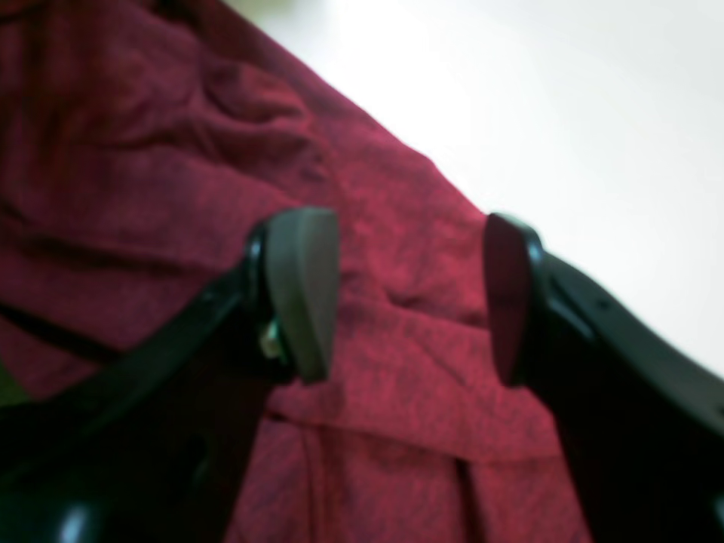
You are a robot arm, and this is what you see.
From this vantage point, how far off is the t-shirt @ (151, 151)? 18.0 centimetres, roughly.
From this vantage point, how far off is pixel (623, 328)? 6.4 centimetres, roughly.
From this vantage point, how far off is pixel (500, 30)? 20.9 centimetres, roughly.
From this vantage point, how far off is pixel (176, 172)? 17.8 centimetres, roughly.
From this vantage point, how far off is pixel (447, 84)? 20.2 centimetres, roughly.
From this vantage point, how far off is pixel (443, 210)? 18.7 centimetres, roughly.
